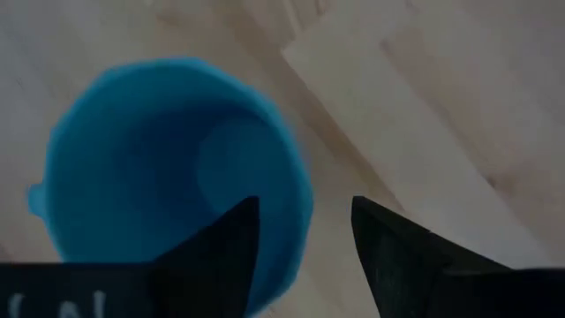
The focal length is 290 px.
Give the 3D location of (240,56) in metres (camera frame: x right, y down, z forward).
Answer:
(-0.027, -0.064, 0.176)

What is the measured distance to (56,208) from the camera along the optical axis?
0.091 metres

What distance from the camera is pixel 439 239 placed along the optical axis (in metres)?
0.070

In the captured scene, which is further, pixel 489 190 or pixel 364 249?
pixel 489 190

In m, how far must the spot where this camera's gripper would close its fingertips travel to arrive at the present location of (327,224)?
0.072

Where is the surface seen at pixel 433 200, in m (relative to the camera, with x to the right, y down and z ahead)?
(0.088, 0.023, 0.167)

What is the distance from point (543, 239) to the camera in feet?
0.526

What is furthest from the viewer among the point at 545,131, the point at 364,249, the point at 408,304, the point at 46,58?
the point at 46,58

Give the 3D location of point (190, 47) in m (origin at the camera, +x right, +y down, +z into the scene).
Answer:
(-0.059, -0.072, 0.179)

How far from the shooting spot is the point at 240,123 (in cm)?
16.8

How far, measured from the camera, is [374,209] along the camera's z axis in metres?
0.092

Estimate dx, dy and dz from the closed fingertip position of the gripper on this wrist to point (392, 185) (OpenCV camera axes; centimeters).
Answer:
(5.4, -0.5, 6.0)

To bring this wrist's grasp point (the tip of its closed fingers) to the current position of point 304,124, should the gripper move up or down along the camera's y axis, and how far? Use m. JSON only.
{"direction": "up", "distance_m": 0.041}

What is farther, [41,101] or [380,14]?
[41,101]

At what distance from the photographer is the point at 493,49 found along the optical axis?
15.6 centimetres

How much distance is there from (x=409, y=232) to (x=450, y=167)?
0.111 m

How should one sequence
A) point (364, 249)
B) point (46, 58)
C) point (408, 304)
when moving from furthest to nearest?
point (46, 58), point (364, 249), point (408, 304)

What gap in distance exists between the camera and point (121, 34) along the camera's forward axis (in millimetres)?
185

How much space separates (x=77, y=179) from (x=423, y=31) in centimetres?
18.1

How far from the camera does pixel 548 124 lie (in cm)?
15.5

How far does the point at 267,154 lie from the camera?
6.58 inches

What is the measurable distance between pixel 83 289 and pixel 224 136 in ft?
0.461

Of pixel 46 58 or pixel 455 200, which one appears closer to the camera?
pixel 455 200

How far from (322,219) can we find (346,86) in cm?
8.2

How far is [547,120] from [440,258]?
0.498ft

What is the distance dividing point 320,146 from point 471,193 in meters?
0.092

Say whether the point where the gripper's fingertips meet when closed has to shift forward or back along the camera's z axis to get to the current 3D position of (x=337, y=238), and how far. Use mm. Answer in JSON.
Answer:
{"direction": "forward", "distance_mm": 67}
